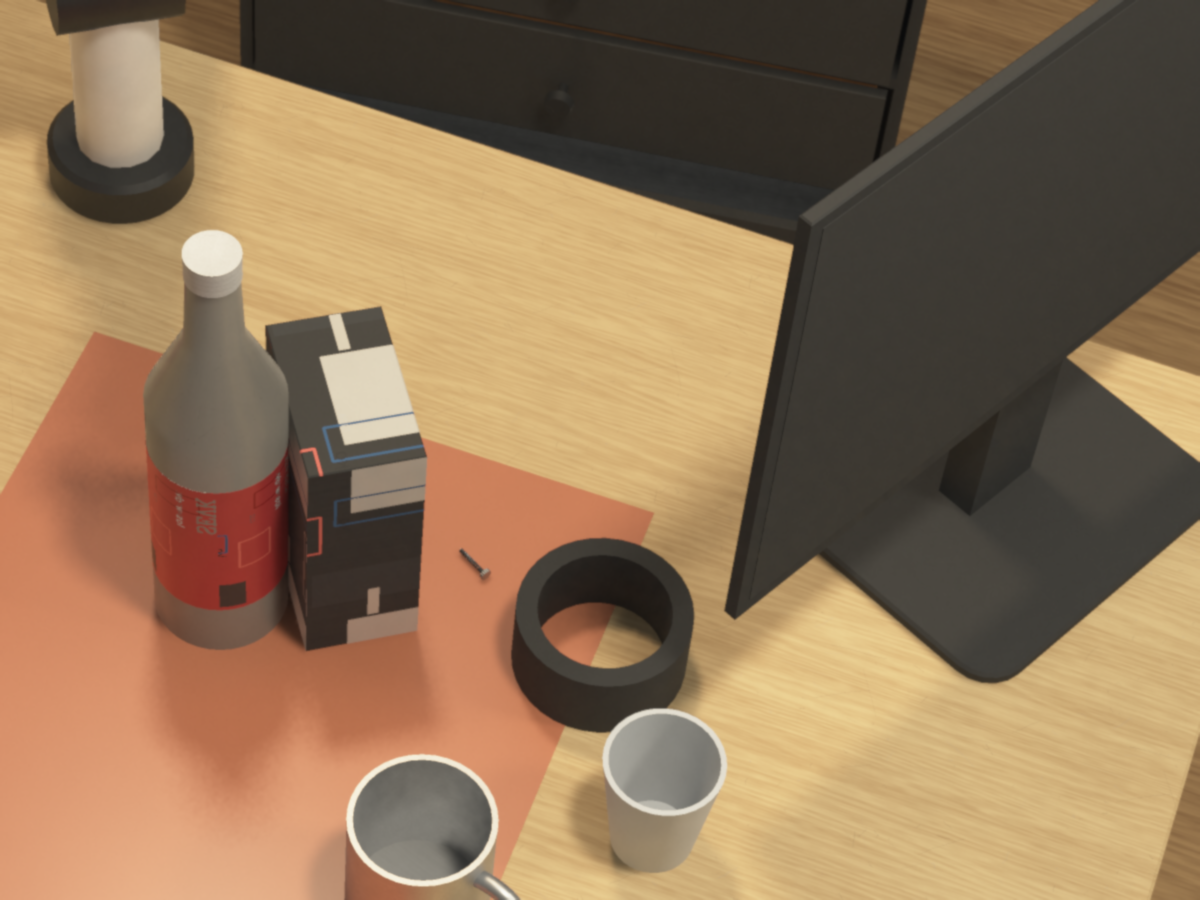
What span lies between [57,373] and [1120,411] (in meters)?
0.641

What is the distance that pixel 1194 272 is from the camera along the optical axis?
324.2 cm

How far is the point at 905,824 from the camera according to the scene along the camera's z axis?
1.821 m

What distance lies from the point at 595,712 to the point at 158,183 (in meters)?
0.453

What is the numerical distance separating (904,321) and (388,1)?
1.426m

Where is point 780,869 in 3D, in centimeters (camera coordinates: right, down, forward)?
(9.9, 22.9, 179.7)

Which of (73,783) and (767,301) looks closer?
(73,783)

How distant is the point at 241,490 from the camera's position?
1.738 metres

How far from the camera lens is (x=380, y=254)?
2039 millimetres

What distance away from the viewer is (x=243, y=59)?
3.089 m

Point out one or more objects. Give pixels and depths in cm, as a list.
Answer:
- bolt [482, 571]: 189.2 cm
- bottle [217, 463]: 171.4 cm

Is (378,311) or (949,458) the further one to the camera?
(949,458)

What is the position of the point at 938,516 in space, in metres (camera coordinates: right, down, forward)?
(0.199, 0.039, 1.938)

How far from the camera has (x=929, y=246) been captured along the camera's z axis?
5.228 feet

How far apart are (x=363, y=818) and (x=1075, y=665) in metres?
0.435

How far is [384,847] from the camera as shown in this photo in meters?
1.781

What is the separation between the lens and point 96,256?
6.628ft

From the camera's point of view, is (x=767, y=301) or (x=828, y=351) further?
(x=767, y=301)
